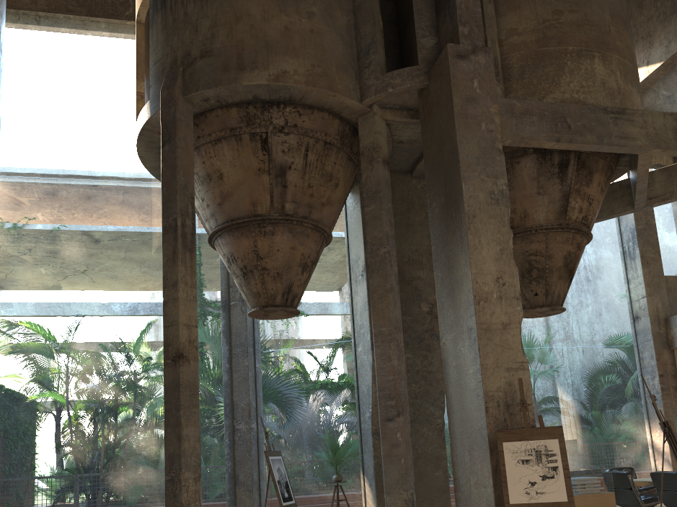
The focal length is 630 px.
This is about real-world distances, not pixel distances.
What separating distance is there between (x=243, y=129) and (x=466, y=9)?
337 cm

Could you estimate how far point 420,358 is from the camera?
1085cm

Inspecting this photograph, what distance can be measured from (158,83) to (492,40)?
4.99m

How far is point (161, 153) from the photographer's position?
8.87 metres

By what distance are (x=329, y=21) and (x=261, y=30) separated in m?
1.04

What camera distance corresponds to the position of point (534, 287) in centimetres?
1081

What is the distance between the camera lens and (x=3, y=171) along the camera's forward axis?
45.0 metres

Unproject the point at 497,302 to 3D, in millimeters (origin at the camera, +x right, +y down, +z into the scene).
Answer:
(1891, 582, 7561)

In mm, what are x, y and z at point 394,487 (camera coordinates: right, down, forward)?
(737, 3087, 8044)

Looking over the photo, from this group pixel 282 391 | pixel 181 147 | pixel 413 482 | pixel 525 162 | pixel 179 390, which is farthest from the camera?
pixel 282 391

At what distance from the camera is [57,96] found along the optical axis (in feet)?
87.7

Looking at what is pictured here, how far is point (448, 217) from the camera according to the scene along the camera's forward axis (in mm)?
8313

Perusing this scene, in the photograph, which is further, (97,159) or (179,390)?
(97,159)

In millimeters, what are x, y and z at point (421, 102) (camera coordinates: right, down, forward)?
(1177, -2114, 9413)

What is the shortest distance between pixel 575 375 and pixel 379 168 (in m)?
49.7

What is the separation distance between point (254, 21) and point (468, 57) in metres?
2.95

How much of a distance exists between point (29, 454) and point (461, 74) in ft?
128

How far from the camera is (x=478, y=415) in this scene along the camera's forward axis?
7237 millimetres

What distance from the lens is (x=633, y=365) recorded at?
52969 mm

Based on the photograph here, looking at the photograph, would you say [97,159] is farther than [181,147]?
Yes

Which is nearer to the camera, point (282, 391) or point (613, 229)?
point (282, 391)

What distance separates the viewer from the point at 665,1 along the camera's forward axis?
14.6m

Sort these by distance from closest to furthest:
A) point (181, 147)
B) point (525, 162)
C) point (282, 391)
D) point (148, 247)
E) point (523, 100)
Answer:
point (181, 147) < point (523, 100) < point (525, 162) < point (282, 391) < point (148, 247)
